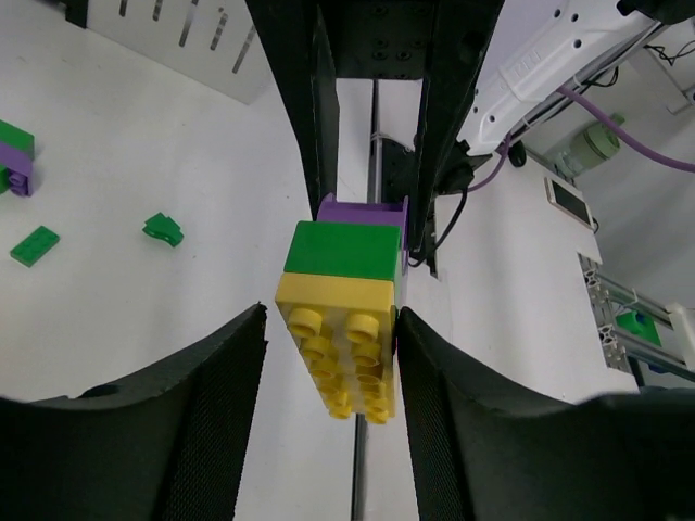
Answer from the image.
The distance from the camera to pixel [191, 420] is 76 millimetres.
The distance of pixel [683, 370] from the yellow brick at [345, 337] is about 1012 millimetres.
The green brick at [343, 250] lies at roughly 122 millimetres from the camera.
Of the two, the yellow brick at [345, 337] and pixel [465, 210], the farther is pixel [465, 210].
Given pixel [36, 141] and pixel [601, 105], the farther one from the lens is pixel [601, 105].
